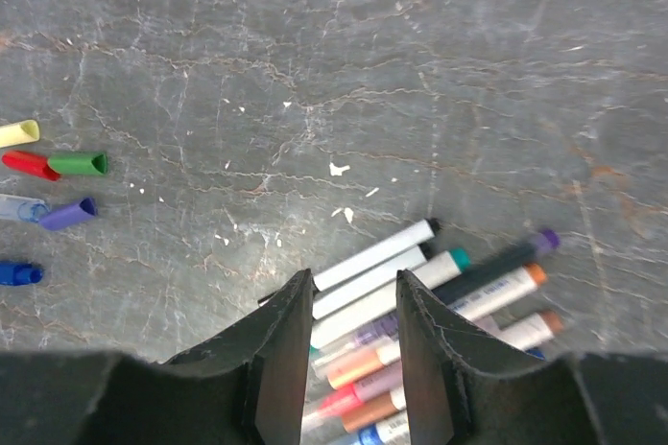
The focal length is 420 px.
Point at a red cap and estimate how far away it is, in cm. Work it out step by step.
Location: (26, 162)
Endpoints: (3, 155), (54, 170)
Span in the image = sqrt((54 - 3)^2 + (170 - 155)^2) = 53 px
Physical span: about 3.2 cm
Depth = focal length * physical span / span in the image = 420 * 3.2 / 53 = 25.4 cm
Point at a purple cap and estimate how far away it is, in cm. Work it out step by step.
Location: (80, 211)
Endpoints: (43, 226), (95, 205)
Span in the image = sqrt((95 - 43)^2 + (226 - 205)^2) = 56 px
Physical span: about 3.2 cm
Depth = focal length * physical span / span in the image = 420 * 3.2 / 56 = 24.0 cm
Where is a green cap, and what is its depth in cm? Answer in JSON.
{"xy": [84, 163], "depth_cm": 23.6}
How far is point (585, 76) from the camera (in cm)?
20.5
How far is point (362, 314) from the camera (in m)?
0.218
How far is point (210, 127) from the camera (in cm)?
23.6
